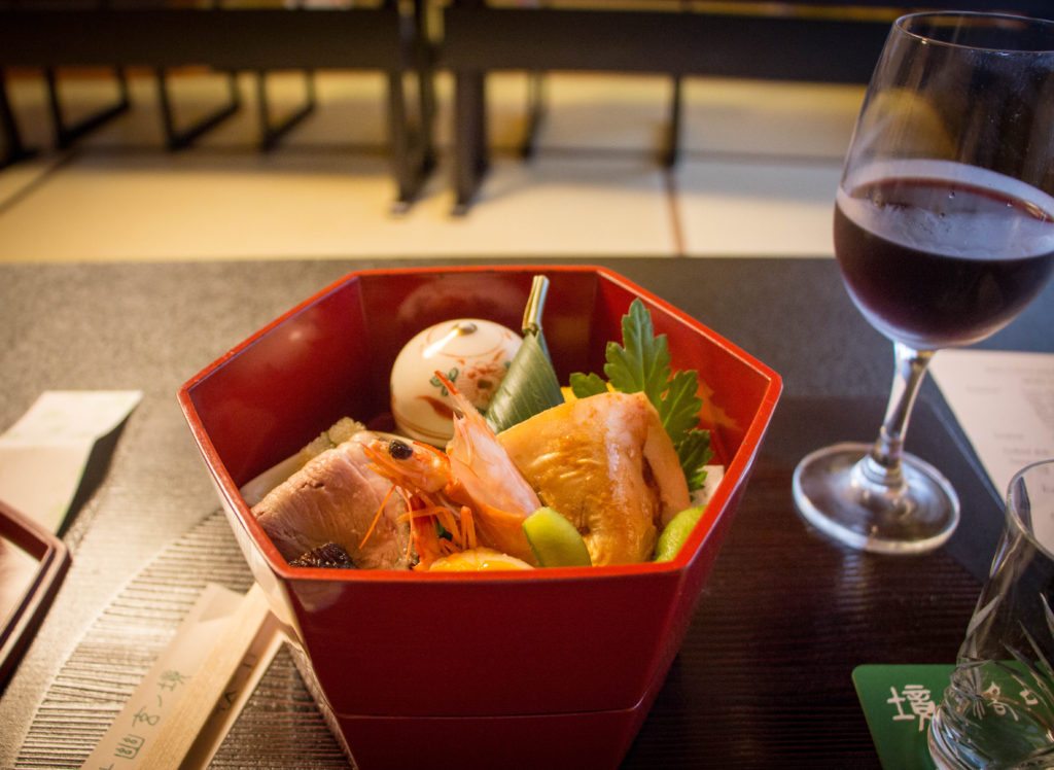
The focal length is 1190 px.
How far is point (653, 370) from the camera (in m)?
0.359
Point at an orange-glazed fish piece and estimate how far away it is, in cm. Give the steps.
Position in the image: (603, 470)
Edge pixels: (539, 414), (658, 523)
Size in pixels = √((658 − 539)² + (523 − 414)²) = 161 px
Physical size ≈ 4.5 cm
Depth = focal length × physical size / size in pixels = 1190 × 4.5 / 161 = 33.3 cm
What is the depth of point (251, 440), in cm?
34.8
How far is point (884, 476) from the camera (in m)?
0.454
